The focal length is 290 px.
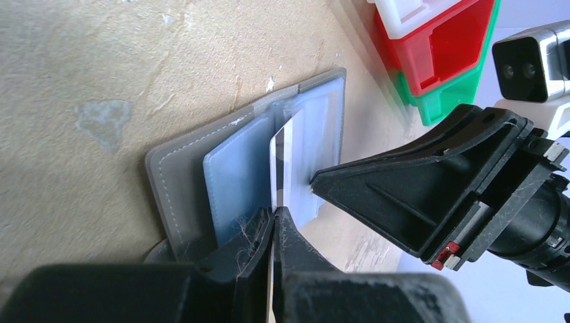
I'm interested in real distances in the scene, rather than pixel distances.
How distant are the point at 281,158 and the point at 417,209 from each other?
0.092 m

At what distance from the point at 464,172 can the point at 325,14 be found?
0.422ft

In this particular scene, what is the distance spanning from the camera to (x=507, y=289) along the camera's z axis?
0.630 metres

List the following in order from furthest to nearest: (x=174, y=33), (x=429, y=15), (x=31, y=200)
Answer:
(x=429, y=15)
(x=174, y=33)
(x=31, y=200)

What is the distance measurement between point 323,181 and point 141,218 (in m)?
0.110

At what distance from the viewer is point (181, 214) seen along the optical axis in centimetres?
11.9

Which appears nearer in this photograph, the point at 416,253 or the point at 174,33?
the point at 174,33

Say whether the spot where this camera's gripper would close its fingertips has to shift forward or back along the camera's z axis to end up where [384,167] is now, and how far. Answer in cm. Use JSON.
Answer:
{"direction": "forward", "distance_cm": 2.9}

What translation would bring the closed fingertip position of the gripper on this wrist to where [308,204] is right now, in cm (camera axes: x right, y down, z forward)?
(2.2, 0.3, 5.7)

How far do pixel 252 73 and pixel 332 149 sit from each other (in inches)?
3.86

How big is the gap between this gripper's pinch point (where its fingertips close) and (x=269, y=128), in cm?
4.4

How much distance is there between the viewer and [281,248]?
0.089 m

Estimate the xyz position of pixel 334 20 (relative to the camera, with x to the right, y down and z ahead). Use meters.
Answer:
(0.030, -0.097, 0.194)

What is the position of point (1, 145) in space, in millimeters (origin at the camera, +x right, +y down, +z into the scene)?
(-73, -5, 73)

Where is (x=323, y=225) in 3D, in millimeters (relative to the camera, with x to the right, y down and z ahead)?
(31, 56, 263)

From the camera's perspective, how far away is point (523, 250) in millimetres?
179

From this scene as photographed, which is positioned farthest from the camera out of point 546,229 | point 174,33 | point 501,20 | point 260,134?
point 501,20

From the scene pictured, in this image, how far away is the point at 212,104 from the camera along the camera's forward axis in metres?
0.126

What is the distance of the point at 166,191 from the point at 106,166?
23 mm

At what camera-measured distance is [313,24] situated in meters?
0.175

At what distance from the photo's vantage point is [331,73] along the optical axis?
7.98 inches

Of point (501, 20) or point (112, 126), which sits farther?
point (501, 20)

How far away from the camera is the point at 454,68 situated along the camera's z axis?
0.294 metres

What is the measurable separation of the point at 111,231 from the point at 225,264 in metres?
0.054

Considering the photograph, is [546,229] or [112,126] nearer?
[112,126]

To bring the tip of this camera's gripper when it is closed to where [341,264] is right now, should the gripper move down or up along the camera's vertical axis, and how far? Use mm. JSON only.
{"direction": "down", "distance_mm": 93}

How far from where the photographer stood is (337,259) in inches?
12.67
